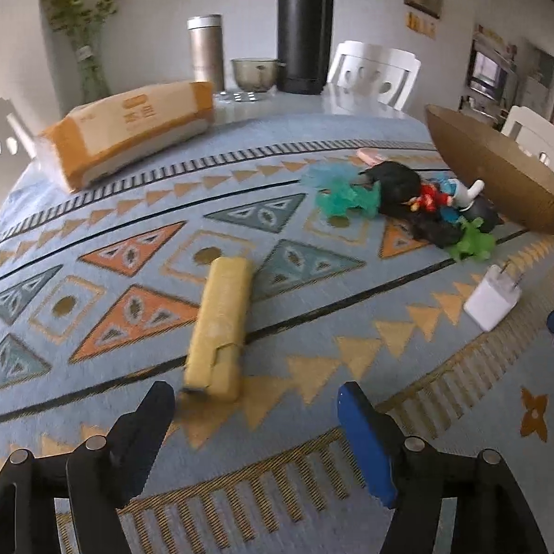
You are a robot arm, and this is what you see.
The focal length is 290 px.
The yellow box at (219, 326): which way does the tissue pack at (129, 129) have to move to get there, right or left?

right

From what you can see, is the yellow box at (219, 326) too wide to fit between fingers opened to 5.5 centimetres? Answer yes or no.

no

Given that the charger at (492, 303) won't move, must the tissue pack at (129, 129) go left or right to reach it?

right

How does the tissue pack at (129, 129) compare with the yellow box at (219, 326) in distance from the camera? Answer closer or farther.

farther

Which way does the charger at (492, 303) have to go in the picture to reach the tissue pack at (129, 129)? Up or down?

up

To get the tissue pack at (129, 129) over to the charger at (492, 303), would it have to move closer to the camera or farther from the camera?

closer

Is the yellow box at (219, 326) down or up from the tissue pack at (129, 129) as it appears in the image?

down

